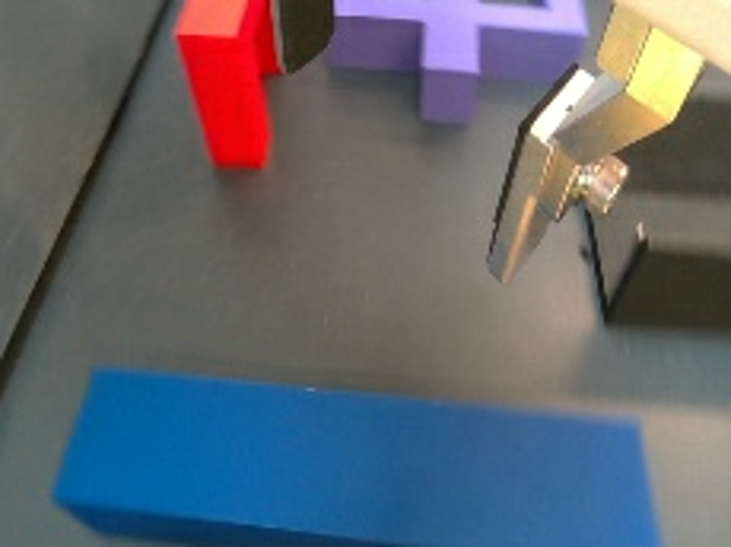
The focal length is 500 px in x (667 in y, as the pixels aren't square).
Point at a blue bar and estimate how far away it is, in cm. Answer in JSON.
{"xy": [271, 472], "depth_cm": 16.8}
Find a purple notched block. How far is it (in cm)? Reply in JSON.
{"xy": [446, 36], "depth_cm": 28.5}
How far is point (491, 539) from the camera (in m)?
0.156
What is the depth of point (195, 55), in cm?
23.9
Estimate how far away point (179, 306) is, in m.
0.242
